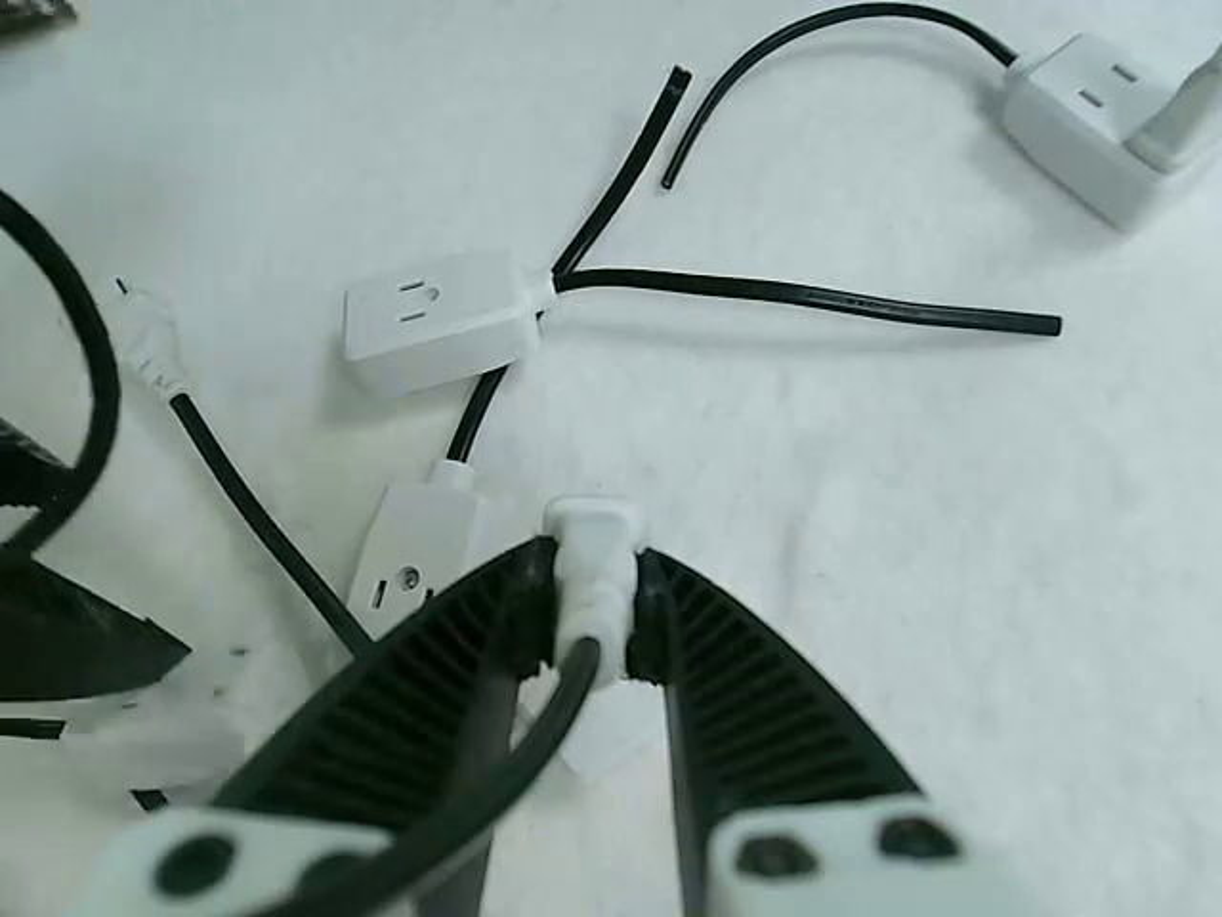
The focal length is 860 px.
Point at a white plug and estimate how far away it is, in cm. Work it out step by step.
Position in the image: (1100, 123)
Edge pixels: (1100, 214), (1119, 50)
Size in pixels = √((1119 - 1100)² + (214 - 50)²) = 165 px
Actual size ≈ 4.1 cm
Distance = focal length · actual size / size in pixels = 860 · 4.1 / 165 = 21.4 cm
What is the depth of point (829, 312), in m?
0.234
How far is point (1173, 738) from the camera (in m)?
0.187
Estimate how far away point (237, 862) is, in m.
0.069
